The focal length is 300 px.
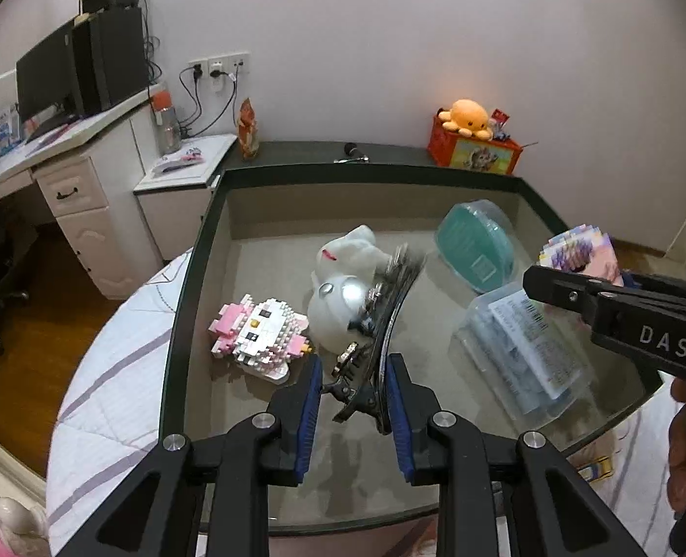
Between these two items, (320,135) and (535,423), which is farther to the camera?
(320,135)

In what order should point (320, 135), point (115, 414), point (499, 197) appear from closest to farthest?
point (115, 414)
point (499, 197)
point (320, 135)

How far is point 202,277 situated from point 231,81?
3.702ft

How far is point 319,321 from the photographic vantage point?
0.509 ft

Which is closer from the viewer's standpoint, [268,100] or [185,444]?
[185,444]

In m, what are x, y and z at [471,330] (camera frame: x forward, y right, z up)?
(0.174, 0.080, -0.032)

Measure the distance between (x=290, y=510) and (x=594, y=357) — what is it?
0.23 m

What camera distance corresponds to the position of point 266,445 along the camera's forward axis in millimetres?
71

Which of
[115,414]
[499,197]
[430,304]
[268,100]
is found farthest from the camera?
[268,100]

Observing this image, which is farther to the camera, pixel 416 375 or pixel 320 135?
pixel 320 135

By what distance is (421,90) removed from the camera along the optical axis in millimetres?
997

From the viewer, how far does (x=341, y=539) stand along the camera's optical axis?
4.04 inches

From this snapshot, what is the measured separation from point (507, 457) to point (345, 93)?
4.006 feet

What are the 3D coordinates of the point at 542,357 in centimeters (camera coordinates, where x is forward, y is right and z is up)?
(14.4, 11.7, -4.6)

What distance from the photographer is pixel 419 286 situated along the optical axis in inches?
8.63

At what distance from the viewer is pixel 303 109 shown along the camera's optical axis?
1050 millimetres

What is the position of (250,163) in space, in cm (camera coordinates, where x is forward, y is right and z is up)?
(98.9, -33.1, 41.3)

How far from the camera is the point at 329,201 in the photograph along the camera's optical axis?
0.816ft

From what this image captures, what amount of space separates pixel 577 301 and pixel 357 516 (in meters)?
0.15

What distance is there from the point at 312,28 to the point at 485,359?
3.831 ft

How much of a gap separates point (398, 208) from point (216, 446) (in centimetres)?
23.7

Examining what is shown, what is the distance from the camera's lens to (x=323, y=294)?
6.09 inches

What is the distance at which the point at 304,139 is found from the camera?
1.15 meters
